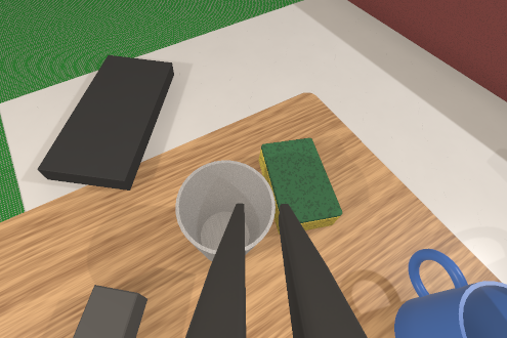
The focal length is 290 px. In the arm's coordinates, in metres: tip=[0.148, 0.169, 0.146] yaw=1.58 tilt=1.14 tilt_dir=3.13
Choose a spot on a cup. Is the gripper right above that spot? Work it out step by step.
Cup: pixel (217, 202)
Where the gripper would land, going straight down: (240, 285)
Offset right in the picture ≈ -0.028 m
Offset up in the picture ≈ 0.081 m
Picture right, in the arm's axes = (cos(yaw), sin(yaw)) = (cos(1.58), sin(1.58)) = (-0.009, 1.000)
Picture up, in the arm's axes = (-sin(yaw), cos(yaw)) = (-1.000, -0.009)
Move = offset right × picture right + offset up × picture up = -0.028 × (-0.009, 1.000) + 0.081 × (-1.000, -0.009) = (-0.081, -0.029) m
Goal = tip + move = (0.148, 0.169) + (-0.081, -0.029) = (0.067, 0.140) m
Length of the move = √((-0.081)² + (-0.029)²) = 0.086 m
Lined up (within 0.02 m)? 0.086 ≥ 0.02, so no
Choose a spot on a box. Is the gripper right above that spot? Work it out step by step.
Box: pixel (111, 125)
Where the gripper would land, going straight down: (240, 285)
Offset right in the picture ≈ -0.176 m
Offset up in the picture ≈ 0.187 m
Picture right, in the arm's axes = (cos(yaw), sin(yaw)) = (cos(1.58), sin(1.58)) = (-0.009, 1.000)
Picture up, in the arm's axes = (-sin(yaw), cos(yaw)) = (-1.000, -0.009)
Move = offset right × picture right + offset up × picture up = -0.176 × (-0.009, 1.000) + 0.187 × (-1.000, -0.009) = (-0.185, -0.178) m
Goal = tip + move = (0.148, 0.169) + (-0.185, -0.178) = (-0.037, -0.009) m
Length of the move = √((-0.185)² + (-0.178)²) = 0.257 m
Lined up (within 0.02 m)? 0.257 ≥ 0.02, so no
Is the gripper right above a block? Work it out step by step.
Block: pixel (103, 336)
Where the gripper would land, going straight down: (240, 285)
Offset right in the picture ≈ -0.115 m
Offset up in the picture ≈ -0.046 m
Picture right, in the arm's axes = (cos(yaw), sin(yaw)) = (cos(1.58), sin(1.58)) = (-0.009, 1.000)
Picture up, in the arm's axes = (-sin(yaw), cos(yaw)) = (-1.000, -0.009)
Move = offset right × picture right + offset up × picture up = -0.115 × (-0.009, 1.000) + (-0.046) × (-1.000, -0.009) = (0.047, -0.115) m
Goal = tip + move = (0.148, 0.169) + (0.047, -0.115) = (0.195, 0.054) m
Length of the move = √(0.047² + (-0.115)²) = 0.124 m
Lined up (within 0.02 m)? 0.124 ≥ 0.02, so no
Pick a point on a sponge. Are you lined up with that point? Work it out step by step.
Sponge: pixel (299, 182)
Where the gripper would land, going straight down: (240, 285)
Offset right in the picture ≈ 0.067 m
Offset up in the picture ≈ 0.103 m
Picture right, in the arm's axes = (cos(yaw), sin(yaw)) = (cos(1.58), sin(1.58)) = (-0.009, 1.000)
Picture up, in the arm's axes = (-sin(yaw), cos(yaw)) = (-1.000, -0.009)
Move = offset right × picture right + offset up × picture up = 0.067 × (-0.009, 1.000) + 0.103 × (-1.000, -0.009) = (-0.104, 0.066) m
Goal = tip + move = (0.148, 0.169) + (-0.104, 0.066) = (0.044, 0.235) m
Length of the move = √((-0.104)² + 0.066²) = 0.123 m
Lined up (within 0.02 m)? 0.123 ≥ 0.02, so no
